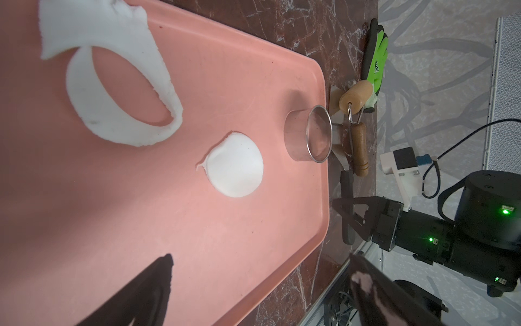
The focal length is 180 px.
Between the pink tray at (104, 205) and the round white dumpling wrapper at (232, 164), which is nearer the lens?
the pink tray
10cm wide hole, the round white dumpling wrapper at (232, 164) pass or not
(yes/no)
yes
